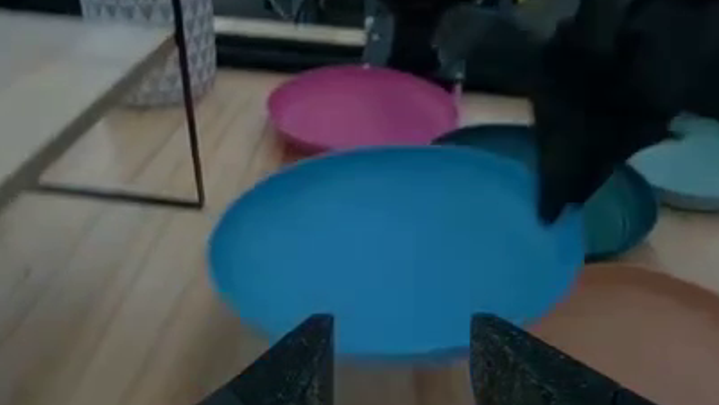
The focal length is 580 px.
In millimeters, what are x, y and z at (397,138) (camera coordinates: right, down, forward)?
(37, -62, 580)

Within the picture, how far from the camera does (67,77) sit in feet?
1.052

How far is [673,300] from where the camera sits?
0.403m

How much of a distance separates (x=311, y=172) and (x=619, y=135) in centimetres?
19.2

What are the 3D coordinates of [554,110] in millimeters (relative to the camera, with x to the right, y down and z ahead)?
(98, -46, 294)

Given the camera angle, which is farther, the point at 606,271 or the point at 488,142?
the point at 488,142

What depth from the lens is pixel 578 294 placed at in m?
0.407

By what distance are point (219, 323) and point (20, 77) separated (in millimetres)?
179

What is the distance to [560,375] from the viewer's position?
0.077 meters

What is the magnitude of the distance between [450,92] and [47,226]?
1.449 feet

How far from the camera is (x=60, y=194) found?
0.479m

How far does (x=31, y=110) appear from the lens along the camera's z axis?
28.7 centimetres

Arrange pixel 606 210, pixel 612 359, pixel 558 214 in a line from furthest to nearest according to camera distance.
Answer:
pixel 606 210 → pixel 612 359 → pixel 558 214

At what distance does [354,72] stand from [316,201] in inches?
12.41

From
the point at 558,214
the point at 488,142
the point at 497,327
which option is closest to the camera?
the point at 497,327

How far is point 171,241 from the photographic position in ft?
1.429

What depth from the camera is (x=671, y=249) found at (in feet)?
1.523

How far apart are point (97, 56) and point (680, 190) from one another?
18.37 inches

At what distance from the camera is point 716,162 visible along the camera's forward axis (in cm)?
57.2

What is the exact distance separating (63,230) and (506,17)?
0.357 meters

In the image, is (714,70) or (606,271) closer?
(714,70)

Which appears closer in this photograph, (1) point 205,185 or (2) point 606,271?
(2) point 606,271

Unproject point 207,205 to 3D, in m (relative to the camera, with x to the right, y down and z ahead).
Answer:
(-0.125, 0.003, 0.478)
